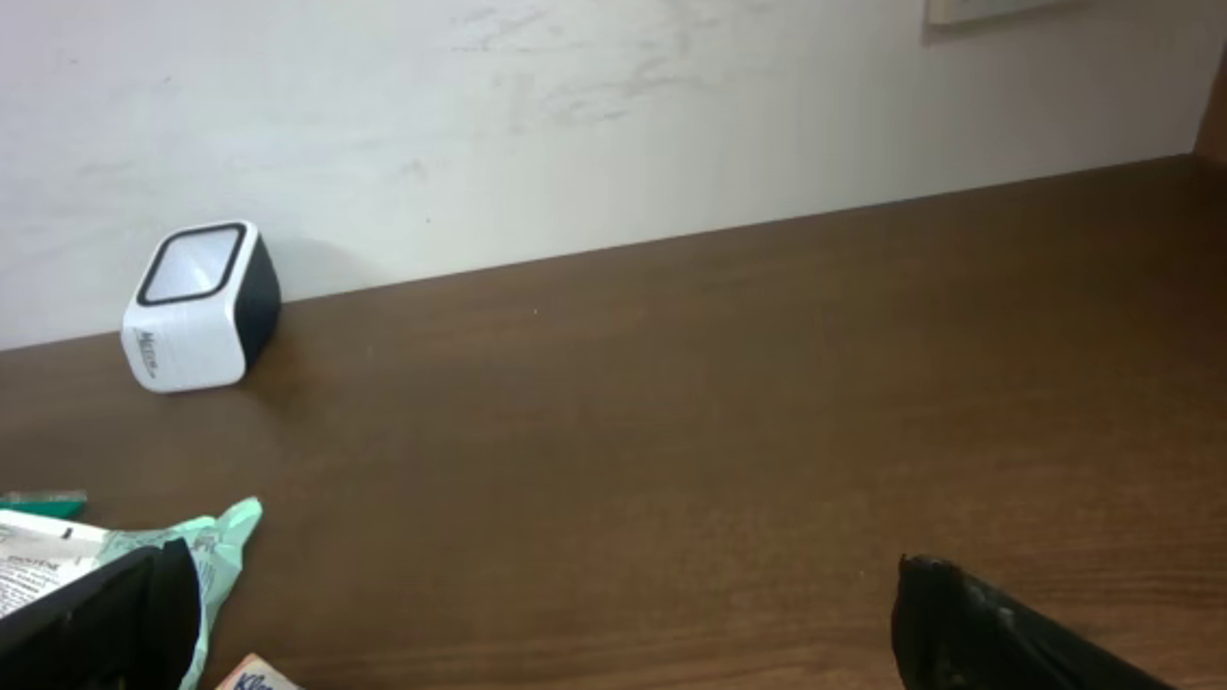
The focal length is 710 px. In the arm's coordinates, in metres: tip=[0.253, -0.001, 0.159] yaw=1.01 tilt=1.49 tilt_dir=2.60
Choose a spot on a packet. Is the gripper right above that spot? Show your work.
Packet: pixel (37, 552)
Going straight down, the gripper lands: below the image
Error right in the image ≈ -0.267 m
Error up in the image ≈ 0.175 m
Image right, in the arm's axes = (cos(yaw), sin(yaw)) = (cos(1.01), sin(1.01)) = (0.532, 0.847)
Image up, in the arm's axes = (-sin(yaw), cos(yaw)) = (-0.847, 0.532)
Move = error right × image right + error up × image up = -0.267 × (0.532, 0.847) + 0.175 × (-0.847, 0.532) = (-0.290, -0.133) m
Target = tip + move = (0.253, -0.001) + (-0.290, -0.133) = (-0.037, -0.134) m
Distance to move = √((-0.290)² + (-0.133)²) = 0.319 m
Lined up (within 0.02 m)? 0.319 ≥ 0.02, so no
